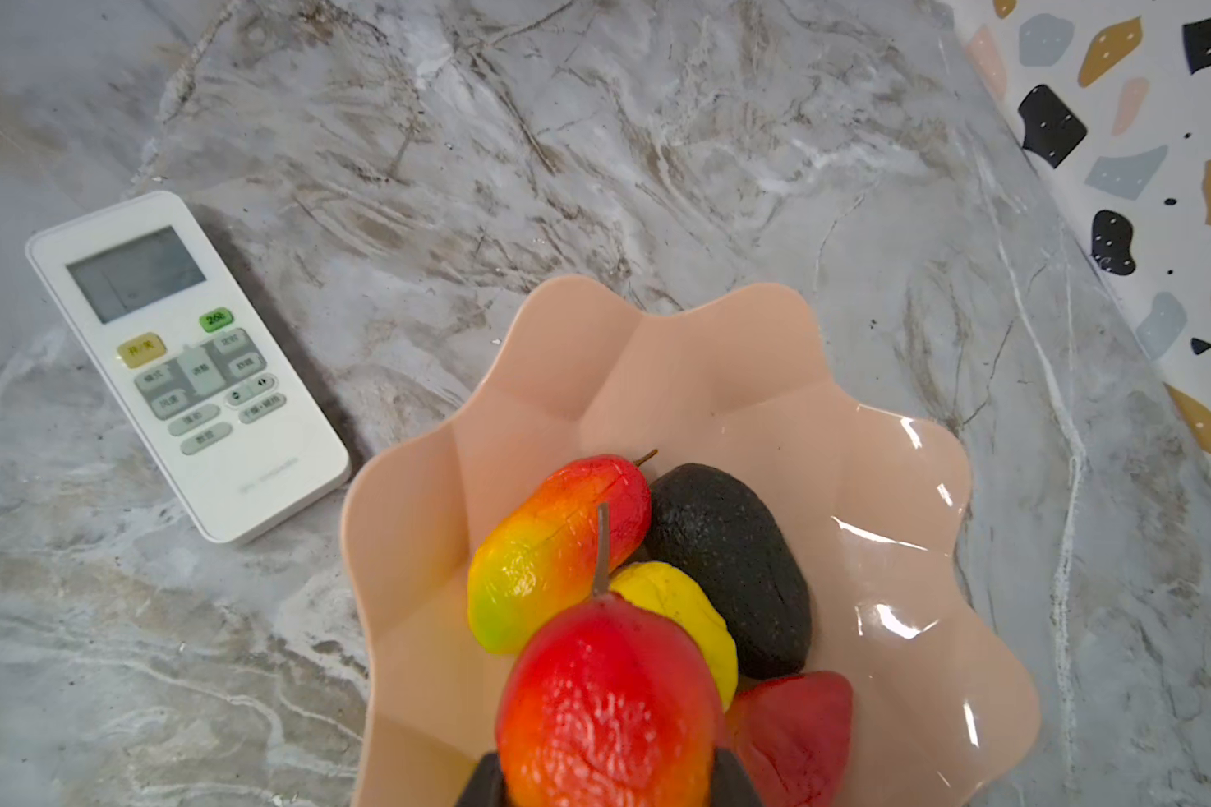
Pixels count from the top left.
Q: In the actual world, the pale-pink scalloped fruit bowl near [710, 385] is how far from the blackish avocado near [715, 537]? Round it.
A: Looks like 7 centimetres.
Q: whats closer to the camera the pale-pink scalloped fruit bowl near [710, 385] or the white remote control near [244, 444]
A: The closer one is the white remote control.
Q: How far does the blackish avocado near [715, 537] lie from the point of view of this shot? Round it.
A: The depth is 21 centimetres.
